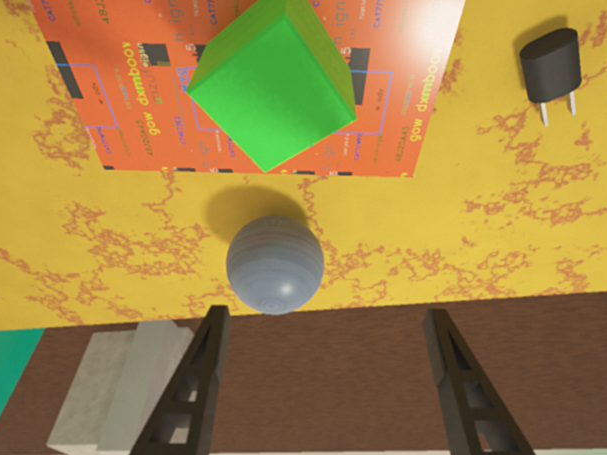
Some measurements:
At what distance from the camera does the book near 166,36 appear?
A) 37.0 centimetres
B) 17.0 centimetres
B
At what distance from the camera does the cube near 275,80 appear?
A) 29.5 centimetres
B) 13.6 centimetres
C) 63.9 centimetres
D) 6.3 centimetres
B
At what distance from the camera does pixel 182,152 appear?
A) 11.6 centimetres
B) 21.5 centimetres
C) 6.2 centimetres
B
